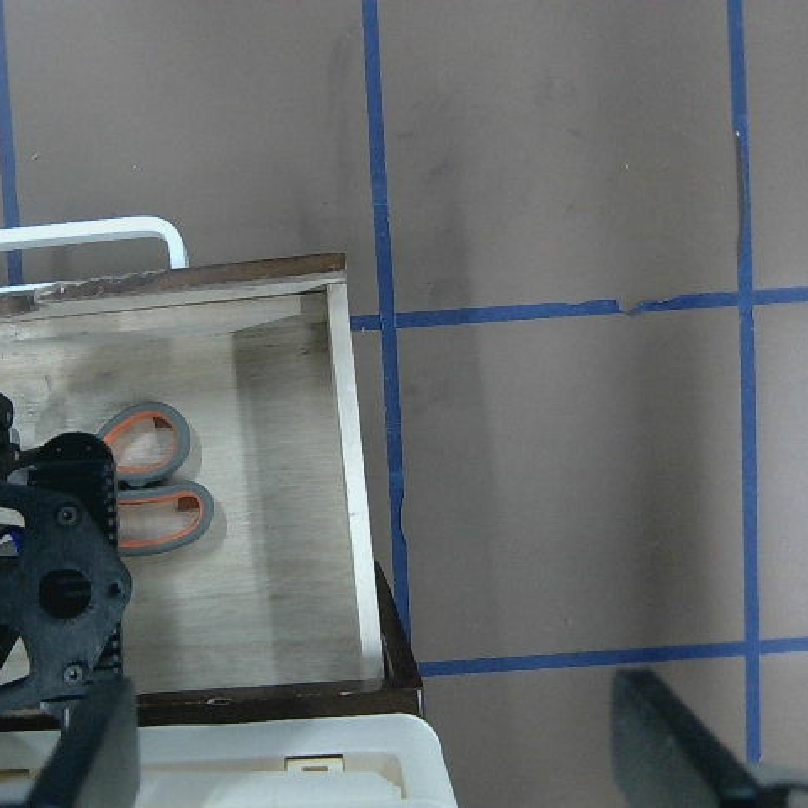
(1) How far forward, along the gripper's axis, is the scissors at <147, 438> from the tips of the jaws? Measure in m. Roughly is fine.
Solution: 0.26
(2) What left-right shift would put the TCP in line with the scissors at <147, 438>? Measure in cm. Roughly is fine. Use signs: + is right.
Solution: -10
